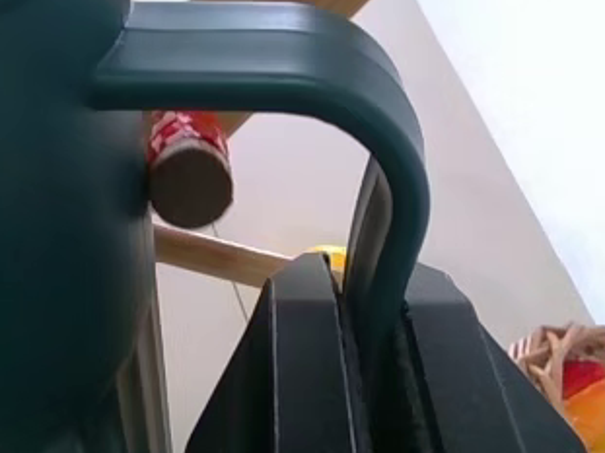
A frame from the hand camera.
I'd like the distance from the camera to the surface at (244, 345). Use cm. Approx. 7.8 cm.
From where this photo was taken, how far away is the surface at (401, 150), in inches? Approx. 2.6 in.
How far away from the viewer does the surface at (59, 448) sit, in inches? Approx. 3.1 in.
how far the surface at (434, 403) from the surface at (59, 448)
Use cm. Approx. 4.0 cm.
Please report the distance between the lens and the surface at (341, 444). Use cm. Approx. 6.3 cm.
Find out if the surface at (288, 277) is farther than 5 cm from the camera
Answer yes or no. Yes.
